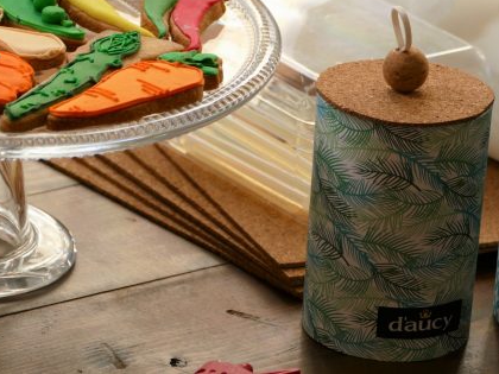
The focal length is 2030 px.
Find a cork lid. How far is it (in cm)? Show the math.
Pixel: (399, 106)
Edge pixels: (316, 87), (492, 102)
Size in pixels = √((492 − 316)² + (102 − 87)²) = 177 px
Real size ≈ 8.0 cm
Distance from the camera = focal length × real size / size in pixels = 2030 × 8.0 / 177 = 91.8 cm
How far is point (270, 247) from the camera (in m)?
1.011
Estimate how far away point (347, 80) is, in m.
0.933
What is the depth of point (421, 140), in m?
0.895
